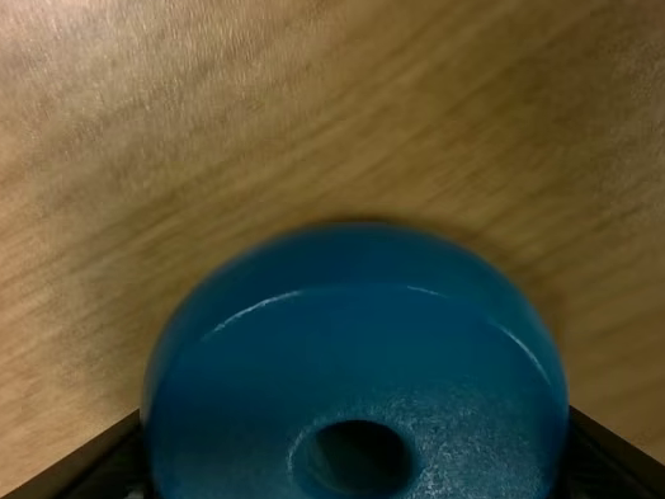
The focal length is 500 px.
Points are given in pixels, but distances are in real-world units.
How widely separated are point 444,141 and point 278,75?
0.026 meters

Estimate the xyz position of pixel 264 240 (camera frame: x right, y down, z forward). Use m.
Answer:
(-0.011, -0.001, 0.080)

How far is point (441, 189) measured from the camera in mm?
76

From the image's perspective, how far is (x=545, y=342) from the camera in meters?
0.069

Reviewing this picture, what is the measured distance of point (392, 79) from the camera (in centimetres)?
7.0

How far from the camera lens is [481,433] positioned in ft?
0.226

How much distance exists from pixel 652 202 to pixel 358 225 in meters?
0.047

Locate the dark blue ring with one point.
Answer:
[358,338]

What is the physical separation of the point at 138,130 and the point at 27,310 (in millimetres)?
39

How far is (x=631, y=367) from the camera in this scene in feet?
0.293

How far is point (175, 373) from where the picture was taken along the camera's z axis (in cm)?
6.6

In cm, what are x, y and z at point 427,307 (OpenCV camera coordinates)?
(1.2, 0.7, 6.2)

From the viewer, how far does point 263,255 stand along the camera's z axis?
0.070m

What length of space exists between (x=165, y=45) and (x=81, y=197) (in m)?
0.027

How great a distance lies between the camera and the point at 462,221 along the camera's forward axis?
0.078 meters
